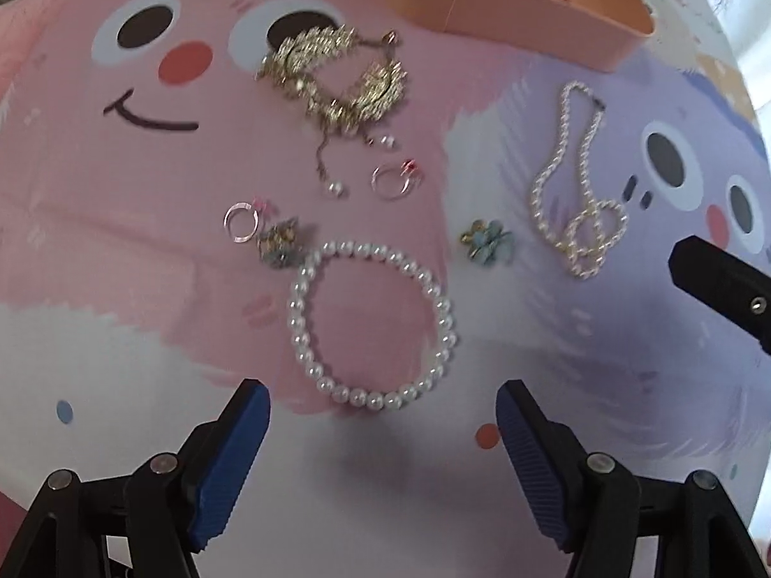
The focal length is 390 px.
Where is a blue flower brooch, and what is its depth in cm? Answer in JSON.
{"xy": [489, 242], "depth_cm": 17.1}
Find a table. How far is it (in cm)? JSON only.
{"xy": [95, 335], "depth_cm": 15.2}
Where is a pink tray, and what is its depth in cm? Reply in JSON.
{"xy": [513, 13], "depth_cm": 17.8}
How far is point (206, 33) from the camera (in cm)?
18.5
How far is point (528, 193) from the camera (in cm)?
18.9
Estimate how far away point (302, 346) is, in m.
0.163
